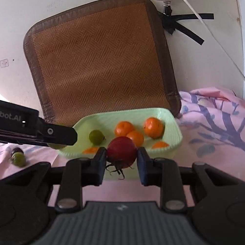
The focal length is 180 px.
Edge to edge, the red tomato at (121, 151) spans 1.0 in.
